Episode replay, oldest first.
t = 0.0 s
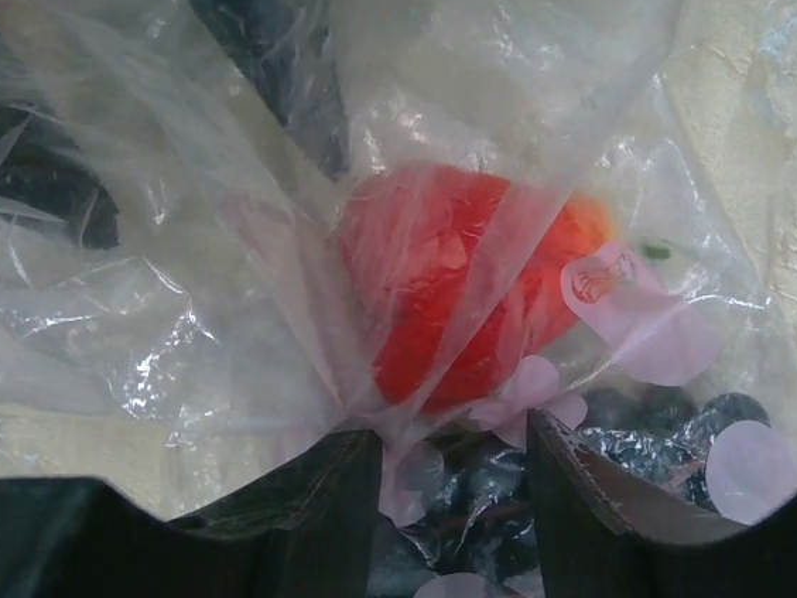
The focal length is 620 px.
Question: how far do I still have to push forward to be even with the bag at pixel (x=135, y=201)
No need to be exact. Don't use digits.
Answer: Six centimetres.

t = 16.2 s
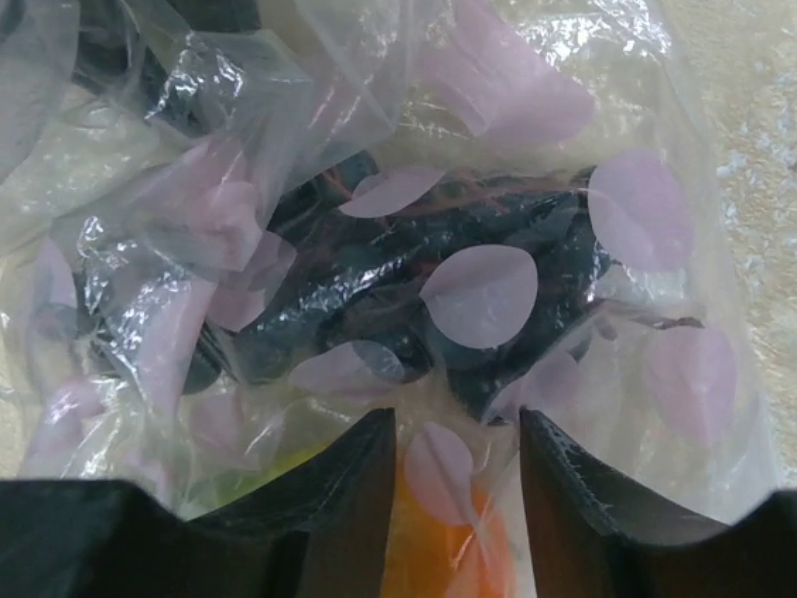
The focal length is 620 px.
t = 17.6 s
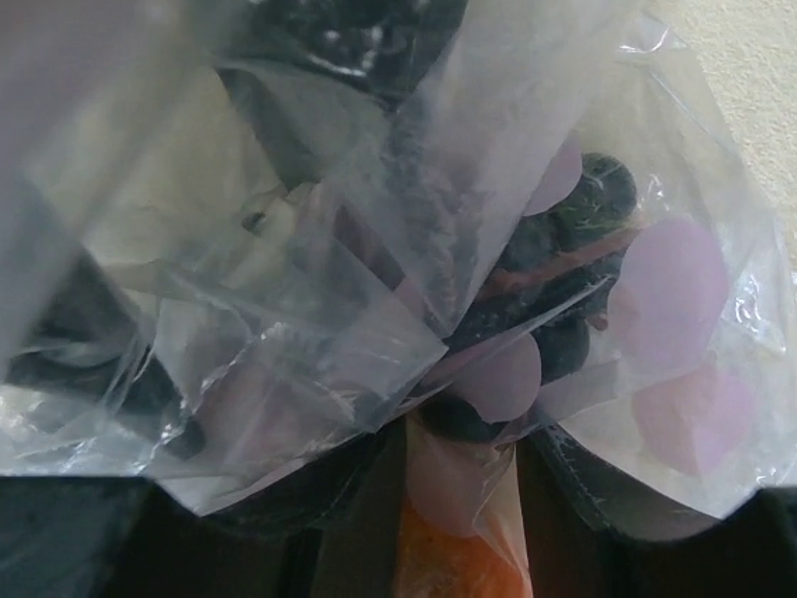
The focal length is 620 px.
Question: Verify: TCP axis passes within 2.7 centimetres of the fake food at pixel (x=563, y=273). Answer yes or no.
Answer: No.

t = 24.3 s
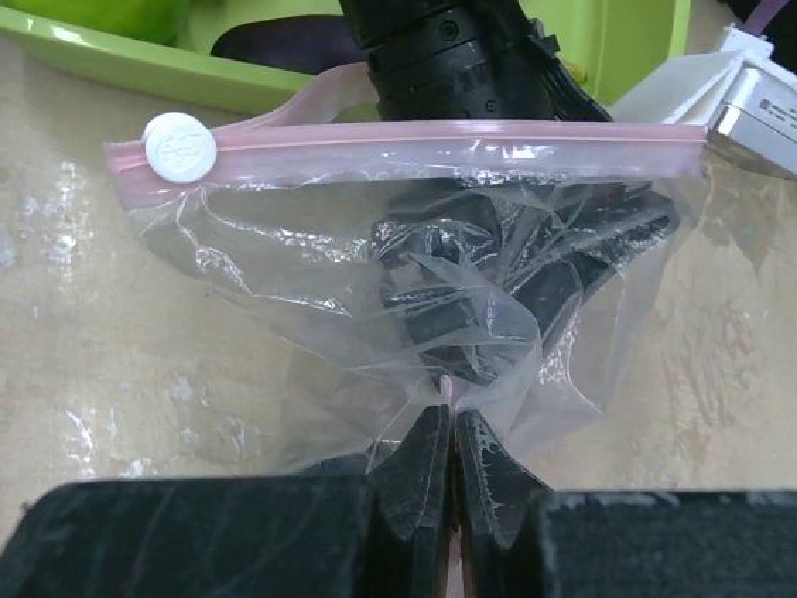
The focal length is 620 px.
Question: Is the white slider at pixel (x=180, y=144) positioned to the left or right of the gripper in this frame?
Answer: Left.

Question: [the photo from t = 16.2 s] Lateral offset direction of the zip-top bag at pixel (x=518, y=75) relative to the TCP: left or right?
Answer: Right.

